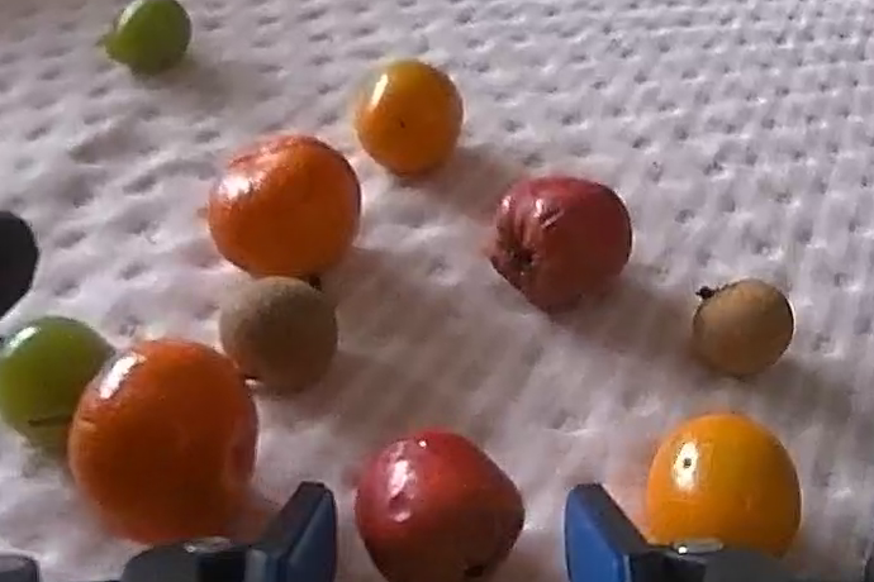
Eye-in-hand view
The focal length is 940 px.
(1) From this vantage point, how far off is the wrinkled red fruit seen at 438,511?
Solution: 14 cm
(2) Please check if the wrinkled red fruit seen at 438,511's width goes beyond 4.9 cm. Reply YES or NO.
Solution: NO
